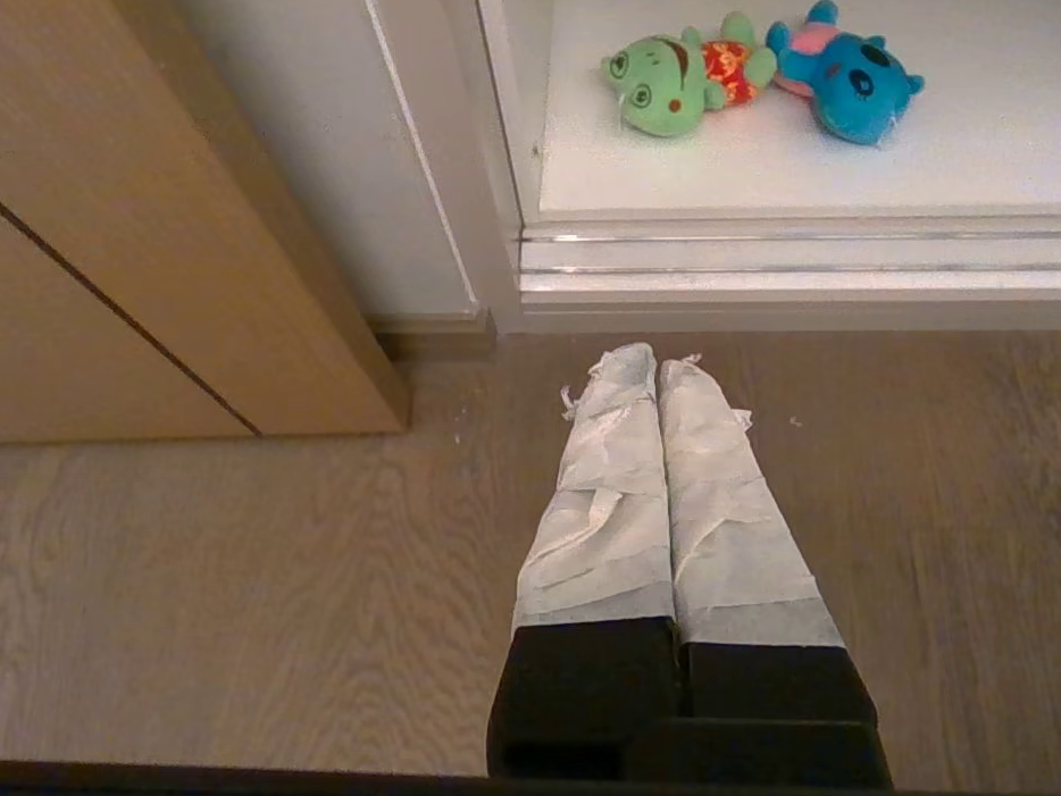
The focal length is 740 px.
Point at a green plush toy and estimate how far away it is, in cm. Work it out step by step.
Pixel: (682, 78)
Edge pixels: (621, 102), (761, 46)
Size in the image = √((761 - 621)² + (102 - 46)²) = 151 px
Actual size ≈ 17.5 cm
Depth = focal length · actual size / size in the image = 740 · 17.5 / 151 = 85.8 cm
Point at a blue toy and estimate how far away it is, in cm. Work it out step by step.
Pixel: (843, 69)
Edge pixels: (796, 30), (896, 122)
Size in the image = √((896 - 796)² + (122 - 30)²) = 136 px
Actual size ≈ 15.3 cm
Depth = focal length · actual size / size in the image = 740 · 15.3 / 136 = 83.2 cm
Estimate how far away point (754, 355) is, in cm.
81.7
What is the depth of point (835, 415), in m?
0.781
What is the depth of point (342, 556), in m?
0.751
